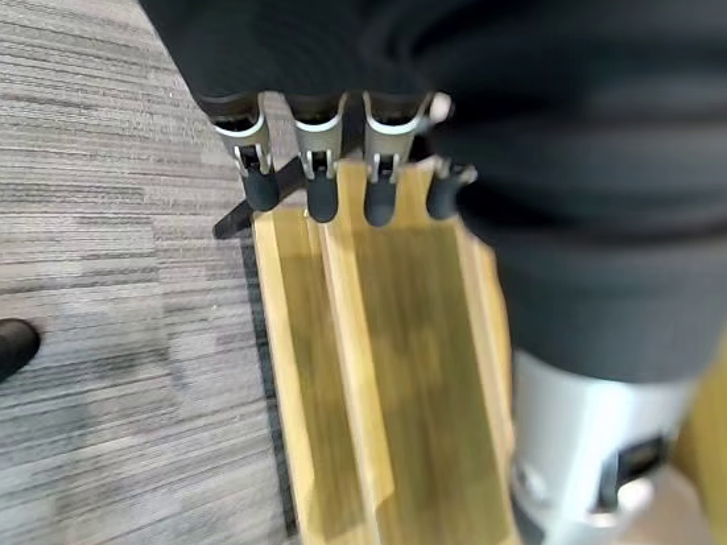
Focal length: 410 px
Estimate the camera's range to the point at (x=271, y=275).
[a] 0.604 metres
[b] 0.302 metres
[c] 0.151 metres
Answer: [a] 0.604 metres
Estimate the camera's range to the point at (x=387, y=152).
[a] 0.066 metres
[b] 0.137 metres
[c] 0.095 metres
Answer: [b] 0.137 metres
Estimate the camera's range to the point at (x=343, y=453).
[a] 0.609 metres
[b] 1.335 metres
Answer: [a] 0.609 metres
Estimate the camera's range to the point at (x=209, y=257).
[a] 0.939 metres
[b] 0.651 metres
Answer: [b] 0.651 metres
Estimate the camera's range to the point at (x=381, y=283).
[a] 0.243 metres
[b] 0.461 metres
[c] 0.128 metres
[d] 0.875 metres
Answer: [b] 0.461 metres
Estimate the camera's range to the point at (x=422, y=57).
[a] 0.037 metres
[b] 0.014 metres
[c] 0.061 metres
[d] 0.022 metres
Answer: [c] 0.061 metres
